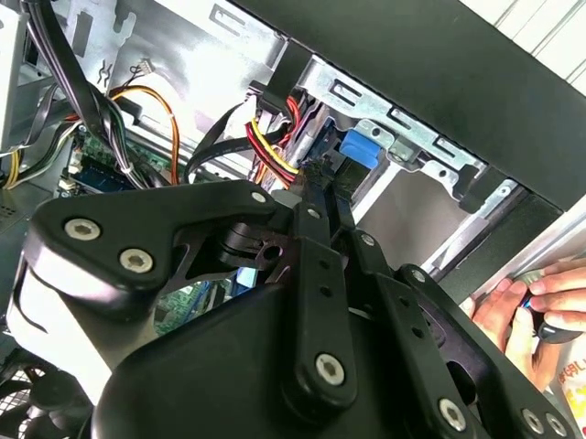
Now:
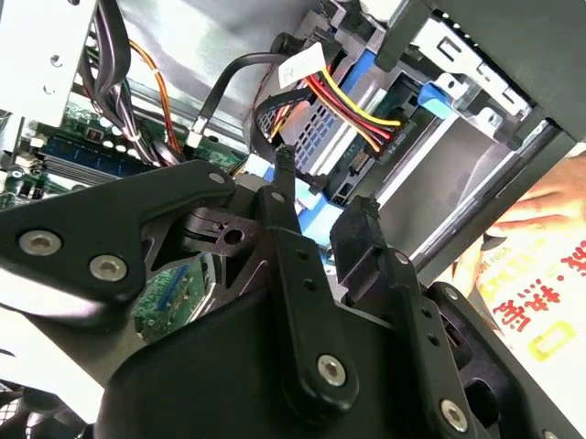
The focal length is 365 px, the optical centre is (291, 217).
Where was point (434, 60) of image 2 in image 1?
[330, 104]
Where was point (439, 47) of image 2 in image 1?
[333, 90]
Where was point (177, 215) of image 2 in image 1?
on the gripper
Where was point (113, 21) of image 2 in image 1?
[69, 70]
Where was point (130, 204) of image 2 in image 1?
on the gripper
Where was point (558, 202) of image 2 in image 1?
out of view
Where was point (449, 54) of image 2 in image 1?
[347, 98]
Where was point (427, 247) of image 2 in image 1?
hidden
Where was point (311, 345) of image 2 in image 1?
on the gripper
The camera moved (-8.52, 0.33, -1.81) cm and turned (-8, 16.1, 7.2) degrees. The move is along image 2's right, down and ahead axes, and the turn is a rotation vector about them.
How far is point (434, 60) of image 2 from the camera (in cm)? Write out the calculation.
Same point in image 1: (330, 104)
Lens distortion: small
Without the rotation = (330, 104) rotated by (8, -16.1, -7.2) degrees = (207, 45)
Shift in x = 207 - 434 = -227 px
Pixels from centre = 207 - 291 = -84 px
Depth = (focal length · move right - pixels from centre · move ahead) / shift = (365 · (-8.52) - (-84) · (-1.81)) / (-227) = (-3109.8 - 152.04) / (-227) = -3261.84 / (-227) = 14.4 cm
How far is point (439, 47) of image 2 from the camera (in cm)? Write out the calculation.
Same point in image 1: (333, 90)
Lens distortion: small
Without the rotation = (333, 90) rotated by (8, -16.1, -7.2) degrees = (208, 29)
Shift in x = 208 - 439 = -231 px
Pixels from centre = 208 - 291 = -83 px
Depth = (focal length · move right - pixels from centre · move ahead) / shift = (365 · (-8.52) - (-83) · (-1.81)) / (-231) = (-3109.8 - 150.23) / (-231) = -3260.03 / (-231) = 14.1 cm
